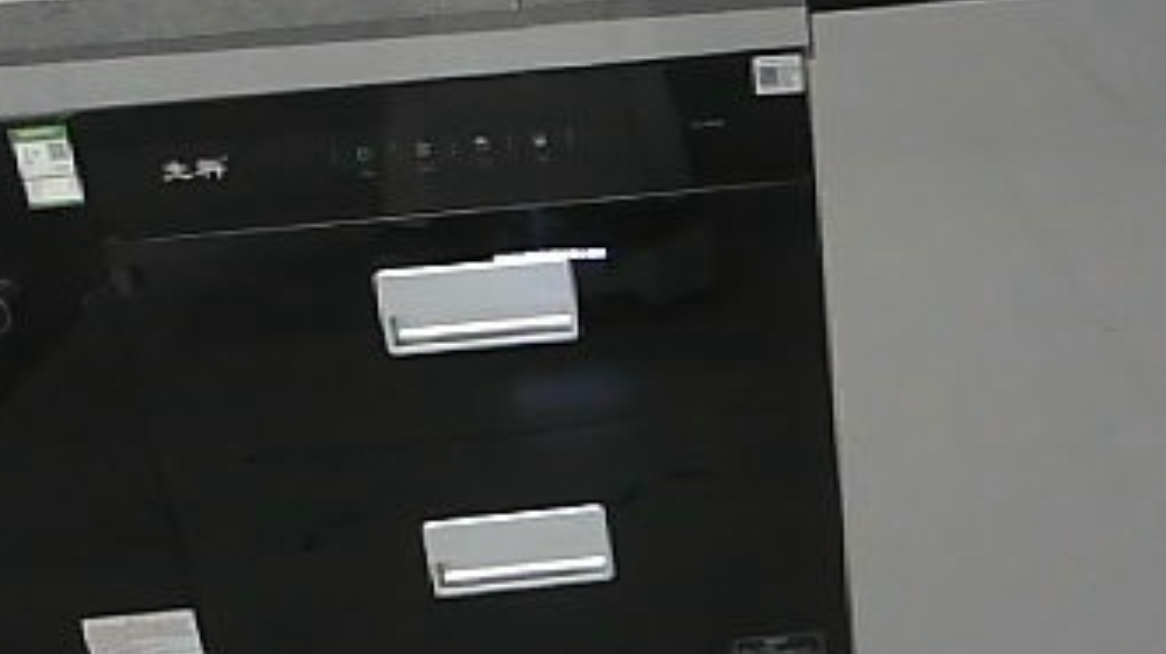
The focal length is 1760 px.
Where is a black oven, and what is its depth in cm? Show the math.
Position in the image: (484, 368)
Endpoints: (159, 437), (828, 374)
Apparent size = √((828 - 159)² + (437 - 374)²) = 672 px
Actual size ≈ 58.0 cm
Distance = focal length · actual size / apparent size = 1760 · 58.0 / 672 = 151.9 cm
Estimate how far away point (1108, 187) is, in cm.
147.8
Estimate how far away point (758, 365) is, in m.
1.535
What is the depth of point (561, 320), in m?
1.504
